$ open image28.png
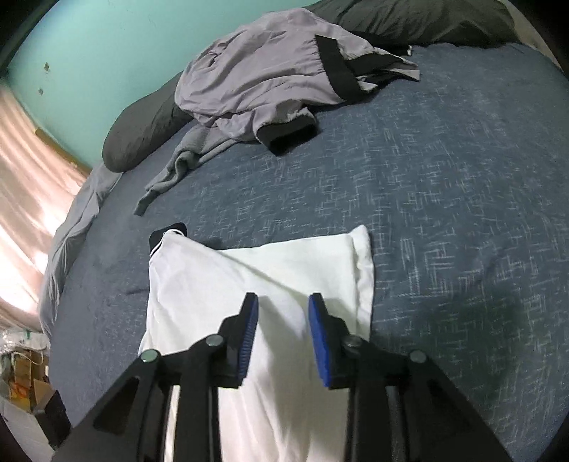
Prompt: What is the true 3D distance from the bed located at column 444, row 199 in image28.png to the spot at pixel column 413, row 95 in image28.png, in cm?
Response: 19.8

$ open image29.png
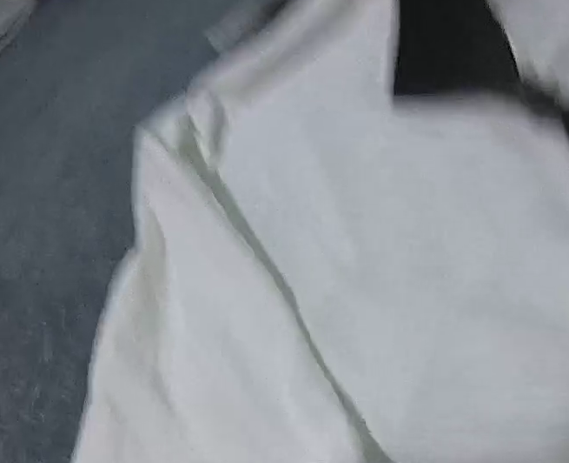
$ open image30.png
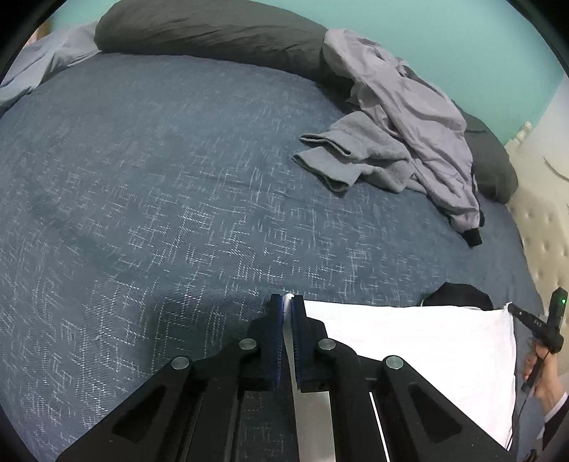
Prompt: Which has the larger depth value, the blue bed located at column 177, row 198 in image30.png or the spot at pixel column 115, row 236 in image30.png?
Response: blue bed located at column 177, row 198 in image30.png

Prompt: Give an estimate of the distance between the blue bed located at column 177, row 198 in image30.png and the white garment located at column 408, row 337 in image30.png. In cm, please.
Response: 20.4

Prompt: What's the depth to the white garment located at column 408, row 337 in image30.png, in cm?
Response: 13.8

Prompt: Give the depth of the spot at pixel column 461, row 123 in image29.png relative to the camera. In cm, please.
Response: 16.5

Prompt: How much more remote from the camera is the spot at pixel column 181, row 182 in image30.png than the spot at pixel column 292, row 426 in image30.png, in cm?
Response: 6.5

